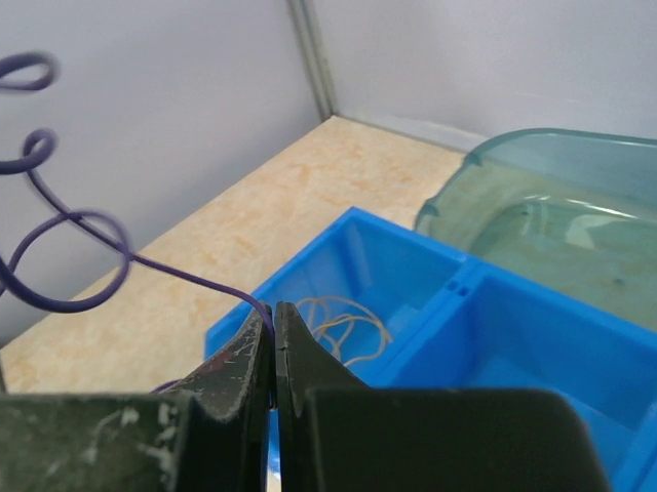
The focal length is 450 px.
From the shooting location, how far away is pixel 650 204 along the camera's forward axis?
0.513 metres

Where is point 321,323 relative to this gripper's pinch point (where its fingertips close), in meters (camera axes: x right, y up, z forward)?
(0.009, -0.064, 0.345)

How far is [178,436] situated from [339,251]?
44.5 cm

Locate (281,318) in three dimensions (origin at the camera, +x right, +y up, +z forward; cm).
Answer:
(-1.3, -2.0, 12.5)

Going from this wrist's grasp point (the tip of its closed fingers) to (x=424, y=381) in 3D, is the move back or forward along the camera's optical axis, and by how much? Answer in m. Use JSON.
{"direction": "forward", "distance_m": 0.221}

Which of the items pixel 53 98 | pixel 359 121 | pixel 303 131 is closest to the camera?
pixel 53 98

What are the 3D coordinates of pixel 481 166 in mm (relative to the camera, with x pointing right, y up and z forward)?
(180, 94, 542)

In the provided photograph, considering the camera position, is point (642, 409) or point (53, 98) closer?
point (642, 409)

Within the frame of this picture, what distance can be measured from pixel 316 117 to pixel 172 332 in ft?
1.782

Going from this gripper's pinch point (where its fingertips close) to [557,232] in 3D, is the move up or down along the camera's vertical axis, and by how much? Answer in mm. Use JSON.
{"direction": "up", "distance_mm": 37}

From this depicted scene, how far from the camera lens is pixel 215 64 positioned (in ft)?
2.384

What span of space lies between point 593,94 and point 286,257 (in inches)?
16.32

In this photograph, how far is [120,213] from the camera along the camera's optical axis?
0.715m

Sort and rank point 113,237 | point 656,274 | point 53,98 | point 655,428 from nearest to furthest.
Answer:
point 655,428 < point 656,274 < point 53,98 < point 113,237

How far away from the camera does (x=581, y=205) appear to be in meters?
0.553

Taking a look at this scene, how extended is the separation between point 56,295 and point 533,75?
2.523ft

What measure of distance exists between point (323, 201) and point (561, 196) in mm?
315

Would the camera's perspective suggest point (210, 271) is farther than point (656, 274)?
Yes

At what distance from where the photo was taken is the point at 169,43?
667 mm

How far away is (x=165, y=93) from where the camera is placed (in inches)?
27.23

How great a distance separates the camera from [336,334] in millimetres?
493

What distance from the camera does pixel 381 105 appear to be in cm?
80.9

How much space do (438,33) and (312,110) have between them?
33.1 centimetres

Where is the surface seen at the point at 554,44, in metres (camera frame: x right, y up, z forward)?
(0.255, 0.229, 0.525)

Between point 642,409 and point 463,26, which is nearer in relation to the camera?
point 642,409

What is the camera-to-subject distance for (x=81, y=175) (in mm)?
652

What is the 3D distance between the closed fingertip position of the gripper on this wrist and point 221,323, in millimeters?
273
